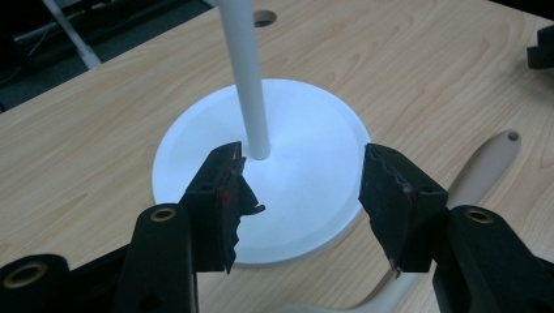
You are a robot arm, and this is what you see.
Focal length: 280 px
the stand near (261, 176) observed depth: 10.2 in.
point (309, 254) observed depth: 8.7 in.
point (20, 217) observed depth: 10.5 in.
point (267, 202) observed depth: 9.6 in.
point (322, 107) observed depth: 11.8 in.
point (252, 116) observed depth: 8.9 in.
